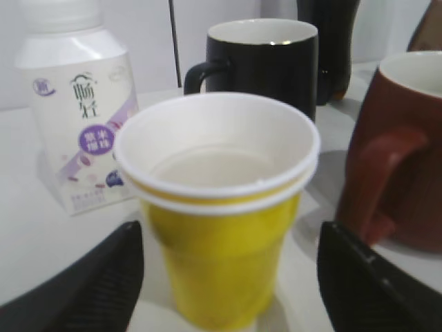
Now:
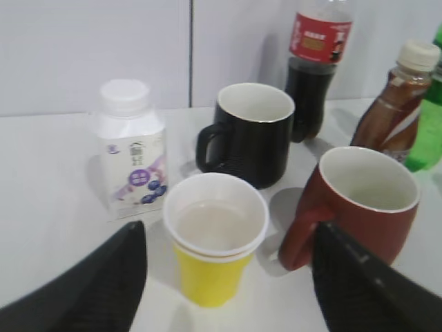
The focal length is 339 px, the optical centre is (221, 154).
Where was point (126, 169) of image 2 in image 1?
[72, 125]
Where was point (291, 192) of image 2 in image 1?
[331, 157]
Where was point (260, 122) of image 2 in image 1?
[273, 44]
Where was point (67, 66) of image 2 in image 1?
[15, 42]
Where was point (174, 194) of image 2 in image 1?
[138, 122]
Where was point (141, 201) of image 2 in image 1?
[107, 182]
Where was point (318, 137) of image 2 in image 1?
[347, 97]
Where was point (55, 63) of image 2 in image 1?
[0, 40]
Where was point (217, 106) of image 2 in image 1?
[209, 40]
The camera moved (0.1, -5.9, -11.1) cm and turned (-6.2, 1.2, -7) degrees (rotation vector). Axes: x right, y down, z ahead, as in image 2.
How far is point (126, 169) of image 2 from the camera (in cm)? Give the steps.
Same point in image 1: (72, 125)
Lens distortion: small
Without the rotation = (72, 125) rotated by (6.2, -1.2, 7) degrees = (68, 68)
Disparity in y = 68 - 169 = -101 px
Pixels from centre = 68 - 154 = -86 px
Depth = (focal length * move down - pixels from centre * move ahead) / disparity = (339 * (-5.9) - (-86) * (-11.1)) / (-101) = (-2000.1 - 954.6) / (-101) = -2954.7 / (-101) = 29.3 cm
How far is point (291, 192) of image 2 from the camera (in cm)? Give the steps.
Same point in image 1: (331, 157)
Lens distortion: small
Without the rotation = (331, 157) rotated by (6.2, -1.2, 7) degrees = (325, 133)
Disparity in y = 133 - 192 = -59 px
Pixels from centre = 133 - 154 = -21 px
Depth = (focal length * move down - pixels from centre * move ahead) / disparity = (339 * (-5.9) - (-21) * (-11.1)) / (-59) = (-2000.1 - 233.1) / (-59) = -2233.2 / (-59) = 37.9 cm
